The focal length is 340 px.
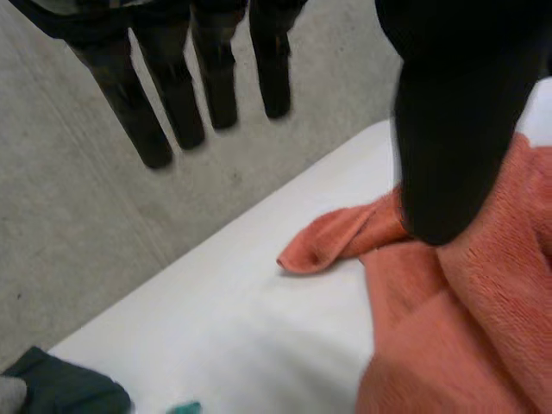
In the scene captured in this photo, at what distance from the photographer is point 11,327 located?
1.714 feet

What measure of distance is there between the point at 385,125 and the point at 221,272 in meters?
0.585

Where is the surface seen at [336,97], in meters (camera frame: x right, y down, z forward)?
(0.153, -0.288, 0.862)

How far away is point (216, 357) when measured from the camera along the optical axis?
1.052 ft

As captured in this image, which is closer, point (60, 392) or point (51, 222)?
point (60, 392)

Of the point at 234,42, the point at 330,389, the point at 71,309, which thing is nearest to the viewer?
the point at 330,389

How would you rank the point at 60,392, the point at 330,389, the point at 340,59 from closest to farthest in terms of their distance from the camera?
the point at 330,389 < the point at 60,392 < the point at 340,59

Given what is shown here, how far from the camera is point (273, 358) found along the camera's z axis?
0.286m

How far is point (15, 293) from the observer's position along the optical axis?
523 mm

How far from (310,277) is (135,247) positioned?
1.257 ft

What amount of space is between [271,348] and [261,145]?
525 mm

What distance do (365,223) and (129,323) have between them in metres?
0.363

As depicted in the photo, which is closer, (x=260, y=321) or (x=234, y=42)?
(x=260, y=321)

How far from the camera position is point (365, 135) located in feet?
2.770

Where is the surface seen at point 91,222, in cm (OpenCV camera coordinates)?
(-31.7, 2.1, 57.6)

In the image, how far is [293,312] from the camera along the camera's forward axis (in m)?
0.329

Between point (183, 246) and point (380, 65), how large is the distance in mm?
729

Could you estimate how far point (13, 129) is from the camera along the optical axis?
0.515 metres

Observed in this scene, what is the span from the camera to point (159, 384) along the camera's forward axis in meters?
0.322

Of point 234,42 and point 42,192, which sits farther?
point 234,42

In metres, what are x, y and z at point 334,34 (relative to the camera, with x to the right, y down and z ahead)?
(0.145, -0.442, 0.850)

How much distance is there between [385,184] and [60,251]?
0.530 meters

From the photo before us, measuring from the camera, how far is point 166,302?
1.605 ft
